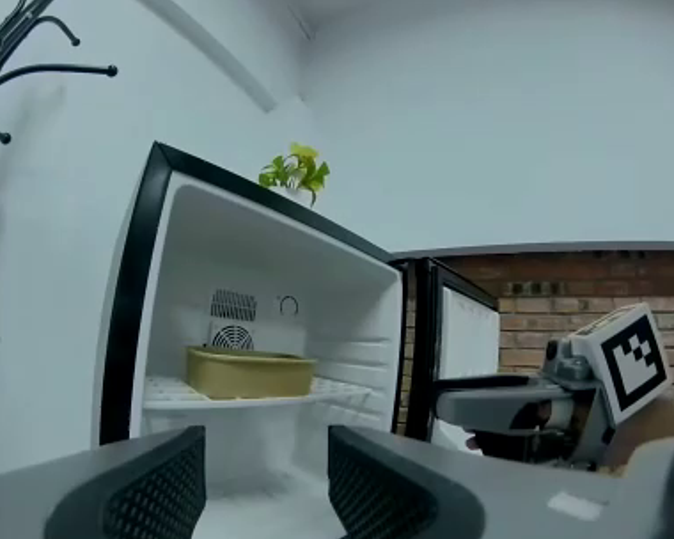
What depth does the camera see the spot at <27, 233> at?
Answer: 31.0 cm
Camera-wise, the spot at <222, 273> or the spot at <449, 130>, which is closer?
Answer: The spot at <222, 273>
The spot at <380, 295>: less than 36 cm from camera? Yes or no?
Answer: No
